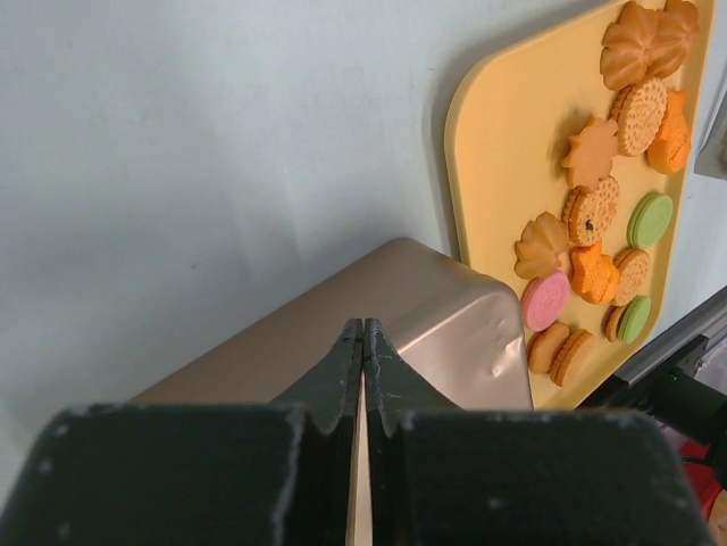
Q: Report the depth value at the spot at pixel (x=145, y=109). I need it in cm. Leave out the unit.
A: 13.5
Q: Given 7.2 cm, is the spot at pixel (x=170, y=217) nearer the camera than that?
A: no
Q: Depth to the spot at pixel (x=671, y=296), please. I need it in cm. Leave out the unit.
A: 45.0
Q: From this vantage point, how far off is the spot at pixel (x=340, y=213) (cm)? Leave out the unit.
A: 18.9
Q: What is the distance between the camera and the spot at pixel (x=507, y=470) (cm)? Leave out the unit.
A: 3.2
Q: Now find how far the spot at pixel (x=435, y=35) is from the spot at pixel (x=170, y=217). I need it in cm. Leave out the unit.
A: 12.8
